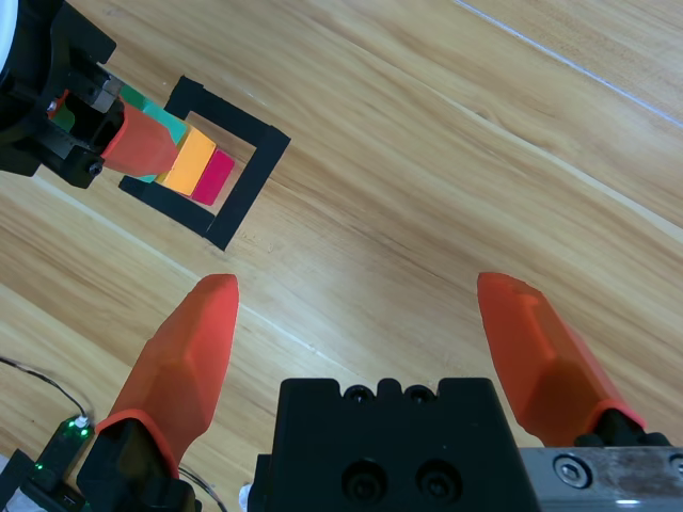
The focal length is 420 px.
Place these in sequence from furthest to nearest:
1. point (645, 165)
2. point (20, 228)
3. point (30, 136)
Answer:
point (20, 228), point (645, 165), point (30, 136)

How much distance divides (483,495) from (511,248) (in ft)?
0.911

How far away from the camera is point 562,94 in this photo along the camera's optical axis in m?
0.312

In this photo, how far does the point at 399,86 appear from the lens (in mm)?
320

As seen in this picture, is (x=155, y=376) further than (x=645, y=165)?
No

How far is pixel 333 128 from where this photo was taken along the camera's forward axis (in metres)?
0.323

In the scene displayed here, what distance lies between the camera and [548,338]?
10.5 centimetres

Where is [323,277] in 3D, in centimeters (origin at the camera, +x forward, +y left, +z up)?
(32.4, 1.3, -1.0)

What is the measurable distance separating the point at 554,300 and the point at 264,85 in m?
0.277

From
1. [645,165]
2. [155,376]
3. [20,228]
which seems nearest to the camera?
[155,376]

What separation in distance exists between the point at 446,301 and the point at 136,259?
24.7 cm

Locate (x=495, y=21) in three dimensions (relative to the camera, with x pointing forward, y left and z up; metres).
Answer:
(0.315, -0.118, 0.185)

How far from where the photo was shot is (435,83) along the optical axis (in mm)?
318

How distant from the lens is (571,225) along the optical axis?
1.025 feet

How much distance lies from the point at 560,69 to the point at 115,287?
1.263 feet

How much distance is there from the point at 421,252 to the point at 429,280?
22 mm

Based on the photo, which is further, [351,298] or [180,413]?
[351,298]

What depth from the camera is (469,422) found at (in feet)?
0.244

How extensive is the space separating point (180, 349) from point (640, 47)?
1.250ft

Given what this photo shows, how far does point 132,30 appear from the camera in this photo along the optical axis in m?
0.332

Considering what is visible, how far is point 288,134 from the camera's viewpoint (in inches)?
12.80

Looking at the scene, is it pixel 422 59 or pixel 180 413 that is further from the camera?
pixel 422 59

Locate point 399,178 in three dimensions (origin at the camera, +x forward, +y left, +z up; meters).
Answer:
(0.320, -0.045, 0.066)
